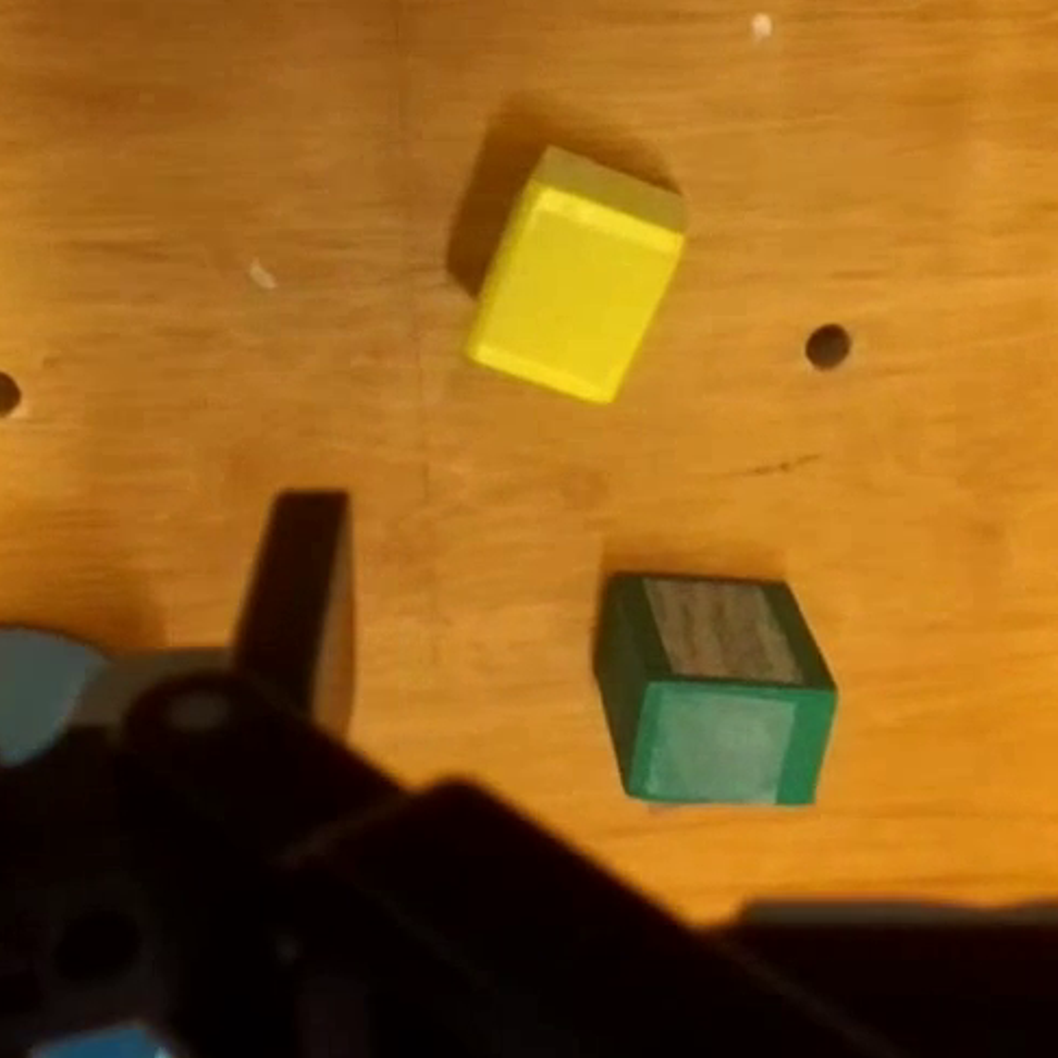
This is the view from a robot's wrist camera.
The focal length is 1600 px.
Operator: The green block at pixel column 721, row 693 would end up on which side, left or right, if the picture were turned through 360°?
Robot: Right
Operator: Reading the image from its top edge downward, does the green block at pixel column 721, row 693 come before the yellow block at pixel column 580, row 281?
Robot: No
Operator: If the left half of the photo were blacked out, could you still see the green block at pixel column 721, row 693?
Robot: Yes
